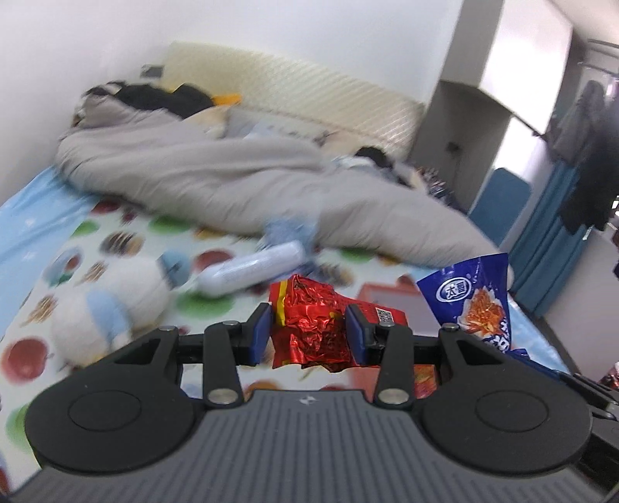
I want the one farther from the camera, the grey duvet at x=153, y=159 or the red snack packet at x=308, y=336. the grey duvet
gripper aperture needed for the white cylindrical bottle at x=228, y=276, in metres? 0.055 meters
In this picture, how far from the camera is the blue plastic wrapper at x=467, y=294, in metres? 0.188 meters
